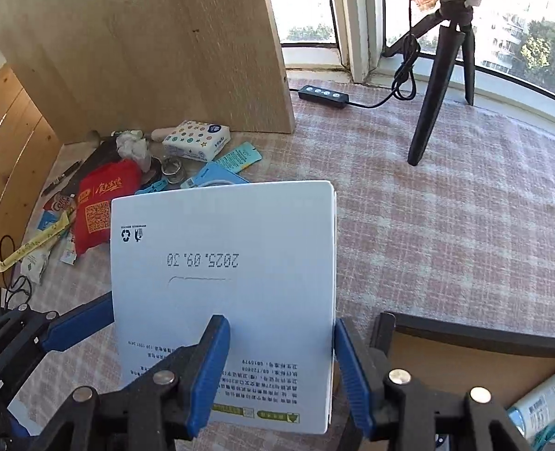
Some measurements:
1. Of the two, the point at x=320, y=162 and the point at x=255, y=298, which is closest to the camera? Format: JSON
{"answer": "point at x=255, y=298"}
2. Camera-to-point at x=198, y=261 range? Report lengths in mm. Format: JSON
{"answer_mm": 126}
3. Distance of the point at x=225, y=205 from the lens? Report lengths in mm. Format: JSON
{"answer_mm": 127}
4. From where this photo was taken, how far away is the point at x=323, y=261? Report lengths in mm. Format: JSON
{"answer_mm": 114}
